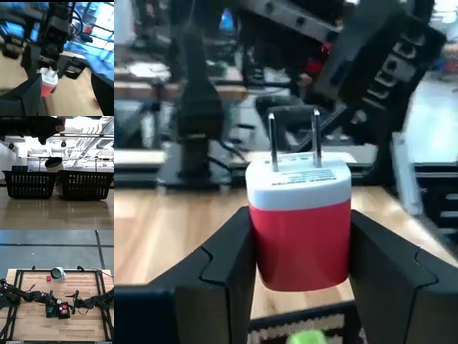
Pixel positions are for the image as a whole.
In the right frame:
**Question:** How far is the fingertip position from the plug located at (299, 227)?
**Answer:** 2.2 centimeters

